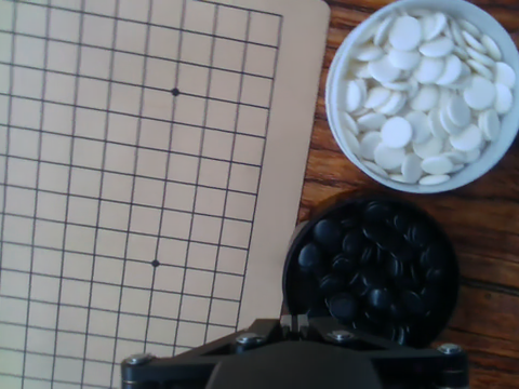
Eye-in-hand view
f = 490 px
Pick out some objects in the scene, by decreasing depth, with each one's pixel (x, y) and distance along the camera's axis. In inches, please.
1. black go stone: [381, 299]; 14.3 in
2. black go stone: [413, 304]; 14.3 in
3. black go stone: [342, 306]; 14.2 in
4. black go stone: [318, 310]; 14.2 in
5. black go stone: [394, 267]; 14.0 in
6. black bowl: [380, 265]; 14.0 in
7. black go stone: [331, 283]; 14.0 in
8. black go stone: [369, 255]; 13.9 in
9. black go stone: [342, 264]; 13.9 in
10. black go stone: [355, 241]; 13.7 in
11. black go stone: [310, 255]; 13.7 in
12. black go stone: [401, 223]; 13.6 in
13. black go stone: [420, 235]; 13.6 in
14. black go stone: [327, 232]; 13.5 in
15. black go stone: [378, 211]; 13.4 in

